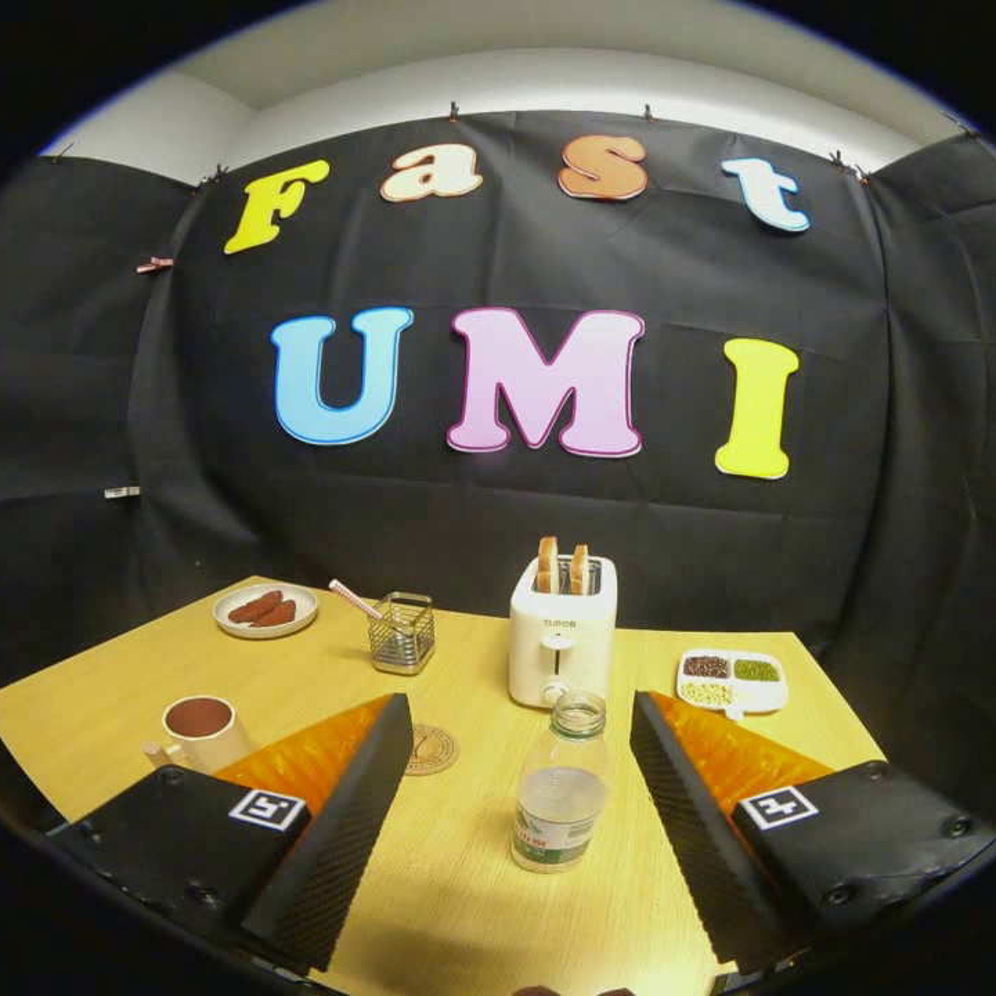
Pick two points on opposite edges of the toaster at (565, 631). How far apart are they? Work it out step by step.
True size ≈ 12.0 cm
Opposite edges: (511, 630), (613, 633)
Apparent size = sqrt((613 - 511)^2 + (633 - 630)^2) = 102 px
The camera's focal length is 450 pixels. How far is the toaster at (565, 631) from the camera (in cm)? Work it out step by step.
Depth = focal length * true size / apparent size = 450 * 12.0 / 102 = 52.9 cm
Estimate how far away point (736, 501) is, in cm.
82.1
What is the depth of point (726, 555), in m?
0.842
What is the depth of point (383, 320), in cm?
80.9
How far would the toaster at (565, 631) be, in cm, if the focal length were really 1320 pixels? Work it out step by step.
Depth = focal length * true size / apparent size = 1320 * 12.0 / 102 = 155.3 cm
